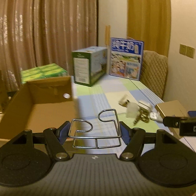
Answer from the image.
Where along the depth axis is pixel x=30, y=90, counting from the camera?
44.5 cm
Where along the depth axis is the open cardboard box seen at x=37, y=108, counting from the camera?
46.0 cm
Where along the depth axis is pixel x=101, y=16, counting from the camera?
114.2 cm
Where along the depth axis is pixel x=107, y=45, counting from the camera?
111.2 cm
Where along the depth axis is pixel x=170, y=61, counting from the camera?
89.8 cm
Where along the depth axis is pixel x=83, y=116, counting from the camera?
44.4 cm
